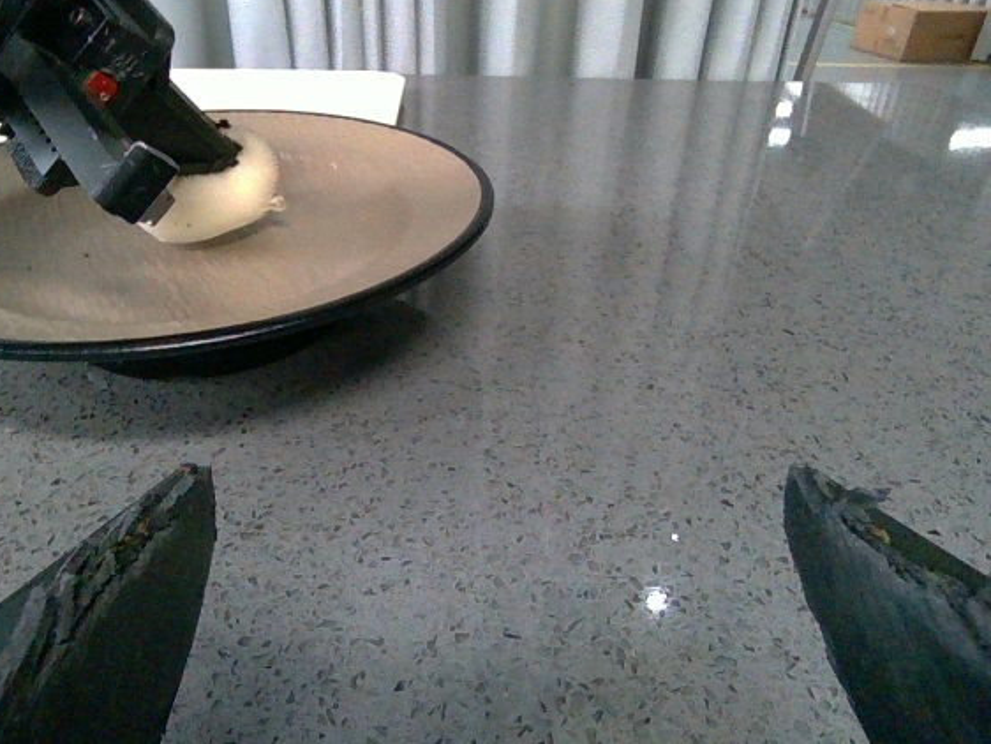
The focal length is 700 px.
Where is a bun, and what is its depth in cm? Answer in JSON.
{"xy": [224, 198], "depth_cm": 27.5}
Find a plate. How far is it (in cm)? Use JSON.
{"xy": [376, 182], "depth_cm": 31.7}
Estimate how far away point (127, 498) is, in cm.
19.5
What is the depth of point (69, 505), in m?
0.19
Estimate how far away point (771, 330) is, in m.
0.28
